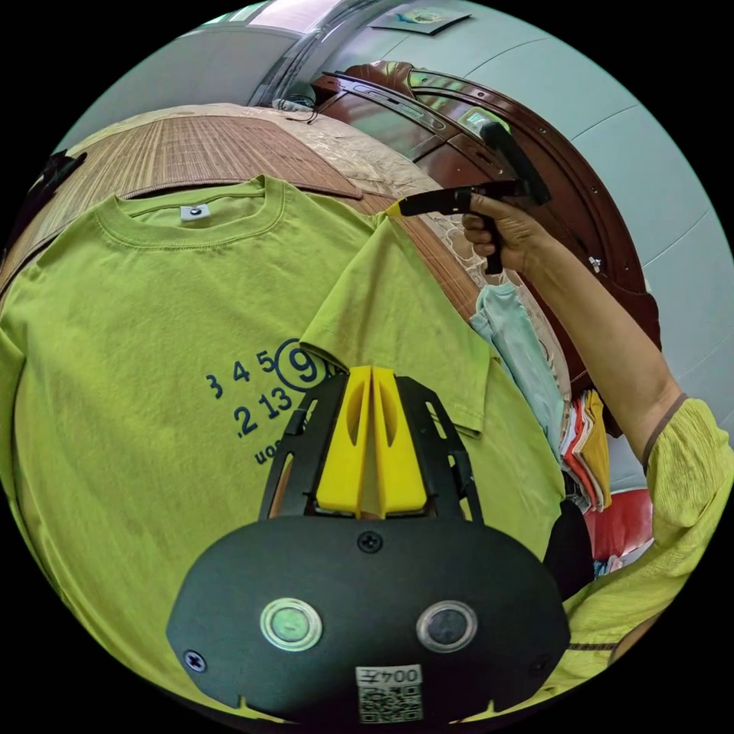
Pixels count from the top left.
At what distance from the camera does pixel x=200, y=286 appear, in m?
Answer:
Around 0.167 m.
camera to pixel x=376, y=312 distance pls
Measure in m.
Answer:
Approximately 0.282 m.
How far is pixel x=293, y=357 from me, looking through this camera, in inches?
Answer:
7.8 in from the camera.
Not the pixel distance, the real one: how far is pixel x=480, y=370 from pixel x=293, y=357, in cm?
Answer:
It comes to 33.7 cm.
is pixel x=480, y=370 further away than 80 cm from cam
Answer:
no
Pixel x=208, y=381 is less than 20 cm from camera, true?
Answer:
yes
